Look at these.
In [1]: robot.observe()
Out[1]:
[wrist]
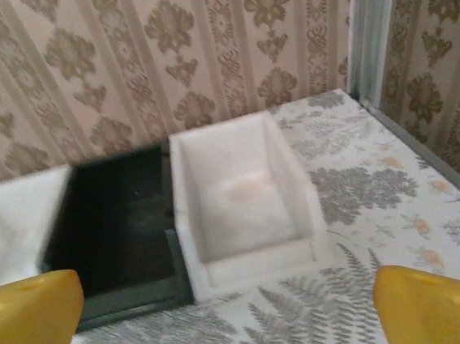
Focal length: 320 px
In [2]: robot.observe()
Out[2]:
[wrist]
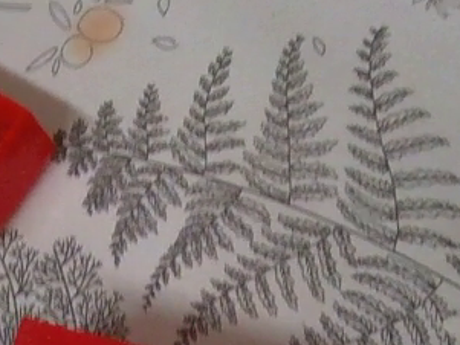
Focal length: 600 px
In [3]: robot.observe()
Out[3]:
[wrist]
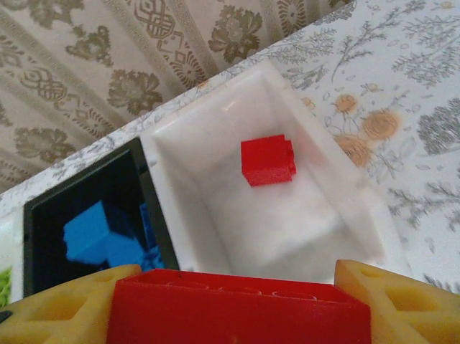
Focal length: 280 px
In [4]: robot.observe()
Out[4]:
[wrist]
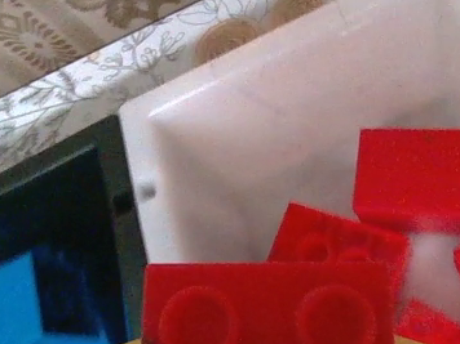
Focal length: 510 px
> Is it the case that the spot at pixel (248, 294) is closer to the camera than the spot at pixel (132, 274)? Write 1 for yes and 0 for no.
1
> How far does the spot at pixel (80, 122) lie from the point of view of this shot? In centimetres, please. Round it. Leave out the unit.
29
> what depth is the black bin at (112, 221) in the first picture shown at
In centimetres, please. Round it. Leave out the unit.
39
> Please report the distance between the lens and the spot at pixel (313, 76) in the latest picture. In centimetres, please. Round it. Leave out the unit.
17
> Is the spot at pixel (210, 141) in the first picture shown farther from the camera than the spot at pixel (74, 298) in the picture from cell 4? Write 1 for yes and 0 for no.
1
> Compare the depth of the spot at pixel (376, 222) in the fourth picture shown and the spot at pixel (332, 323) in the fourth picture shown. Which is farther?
spot at pixel (376, 222) in the fourth picture shown
